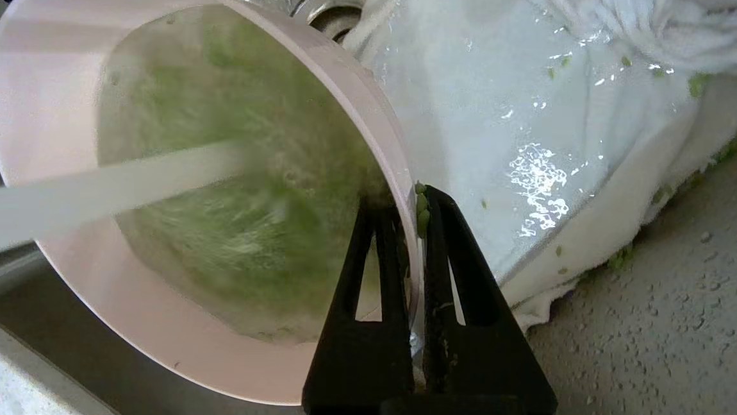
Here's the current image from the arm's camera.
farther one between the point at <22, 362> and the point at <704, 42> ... point at <22, 362>
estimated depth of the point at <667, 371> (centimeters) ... 22.0
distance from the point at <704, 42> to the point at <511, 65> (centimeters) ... 11.0
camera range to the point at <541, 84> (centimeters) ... 28.5
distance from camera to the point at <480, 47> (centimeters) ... 28.6
